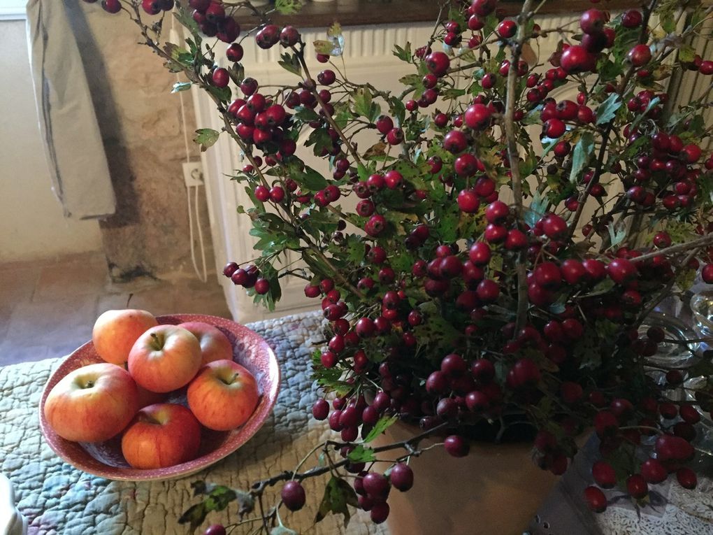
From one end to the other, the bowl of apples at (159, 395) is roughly 0.224 m.
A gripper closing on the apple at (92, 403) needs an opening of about 0.085 m.
